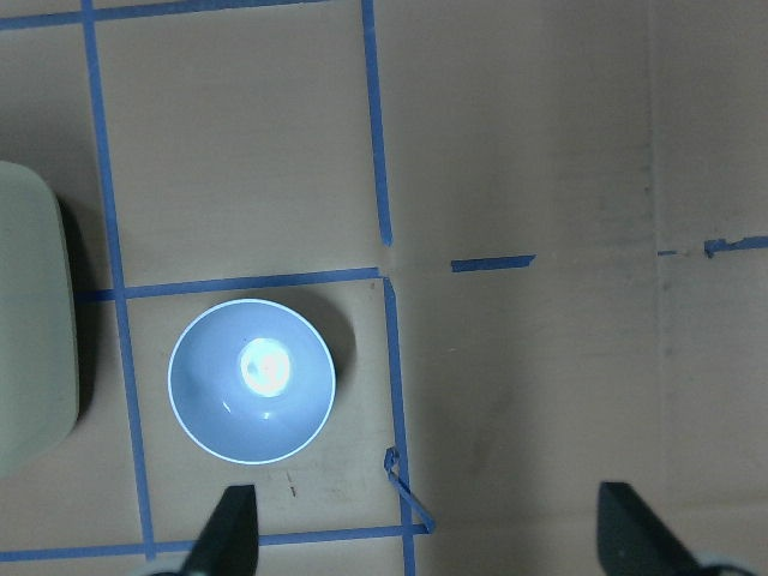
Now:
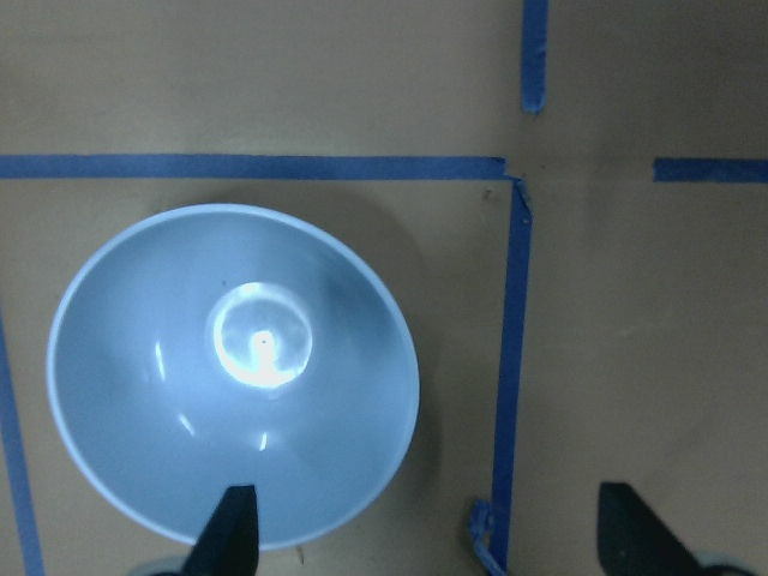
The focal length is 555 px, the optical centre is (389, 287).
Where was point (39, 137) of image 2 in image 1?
[155, 276]
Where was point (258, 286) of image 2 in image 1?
[262, 339]
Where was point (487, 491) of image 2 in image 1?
[393, 444]
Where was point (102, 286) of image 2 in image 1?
[190, 342]
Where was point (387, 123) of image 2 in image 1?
[319, 256]
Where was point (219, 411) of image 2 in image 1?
[245, 408]
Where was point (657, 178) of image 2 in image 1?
[453, 270]
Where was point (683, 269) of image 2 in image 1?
[475, 314]
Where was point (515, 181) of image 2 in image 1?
[384, 278]
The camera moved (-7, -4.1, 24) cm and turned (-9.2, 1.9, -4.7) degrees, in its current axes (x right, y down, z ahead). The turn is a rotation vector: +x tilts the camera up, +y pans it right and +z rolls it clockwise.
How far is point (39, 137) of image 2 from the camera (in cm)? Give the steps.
In image 1: (155, 276)
Lens distortion: small
With the camera's turn undone = (155, 276) rotated by (9.2, -1.9, 4.7) degrees = (134, 164)
Disparity in x = 134 - 39 = 95 px
Pixels from centre = 134 - 389 = -255 px
Depth = (focal length × move right - pixels from centre × move ahead) / disparity = (555 × (-7) - (-255) × 24) / 95 = (-3885 - (-6120)) / 95 = 2235 / 95 = 23.5 cm
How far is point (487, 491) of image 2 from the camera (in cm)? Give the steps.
In image 1: (393, 444)
Lens distortion: small
With the camera's turn undone = (393, 444) rotated by (9.2, -1.9, 4.7) degrees = (366, 350)
Disparity in y = 350 - 491 = -141 px
Pixels from centre = 350 - 287 = 63 px
Depth = (focal length × move down - pixels from centre × move ahead) / disparity = (555 × (-4.1) - 63 × 24) / (-141) = (-2275.5 - 1512) / (-141) = -3787.5 / (-141) = 26.9 cm
